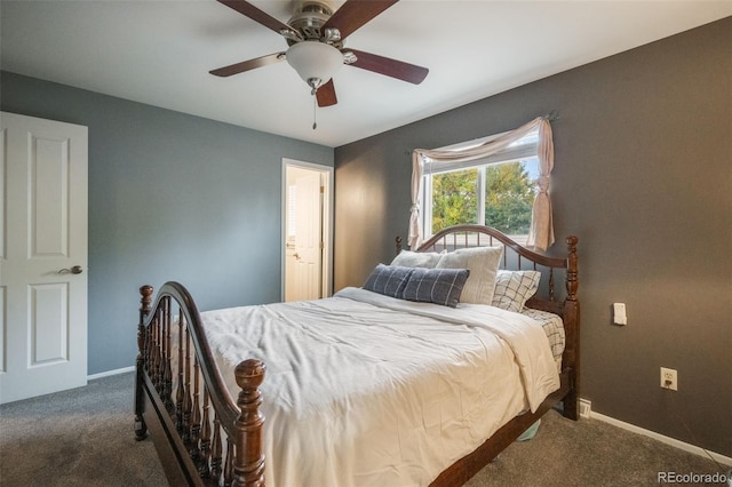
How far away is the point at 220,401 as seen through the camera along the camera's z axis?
3.07 ft

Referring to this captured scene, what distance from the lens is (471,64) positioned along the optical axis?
94.5 inches

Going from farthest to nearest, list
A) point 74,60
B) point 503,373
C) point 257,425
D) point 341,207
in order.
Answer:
point 341,207 → point 74,60 → point 503,373 → point 257,425

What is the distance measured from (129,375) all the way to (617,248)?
4090 millimetres

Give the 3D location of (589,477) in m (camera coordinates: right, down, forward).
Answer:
(1.16, 1.22, 1.72)

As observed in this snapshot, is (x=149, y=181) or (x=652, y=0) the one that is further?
(x=149, y=181)

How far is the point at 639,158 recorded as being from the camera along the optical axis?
213cm

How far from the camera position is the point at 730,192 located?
6.01 feet

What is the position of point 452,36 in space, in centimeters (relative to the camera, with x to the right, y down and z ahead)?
(54, -129, 206)

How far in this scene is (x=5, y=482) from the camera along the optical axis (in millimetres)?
1658

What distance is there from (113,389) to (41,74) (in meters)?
2.58

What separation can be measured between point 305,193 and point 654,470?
440cm

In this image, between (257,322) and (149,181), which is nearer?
(257,322)

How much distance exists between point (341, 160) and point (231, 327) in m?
3.10

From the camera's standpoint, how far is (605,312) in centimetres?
228

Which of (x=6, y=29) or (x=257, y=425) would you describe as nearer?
(x=257, y=425)

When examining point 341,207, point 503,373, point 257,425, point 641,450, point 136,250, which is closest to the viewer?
point 257,425

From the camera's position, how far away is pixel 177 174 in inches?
133

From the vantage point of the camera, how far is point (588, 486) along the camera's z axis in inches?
65.4

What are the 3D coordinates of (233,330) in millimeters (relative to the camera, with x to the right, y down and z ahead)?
(-737, 488, 1849)

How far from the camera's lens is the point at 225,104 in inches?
125

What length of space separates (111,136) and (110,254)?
1.07 m

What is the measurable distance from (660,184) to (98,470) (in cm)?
362
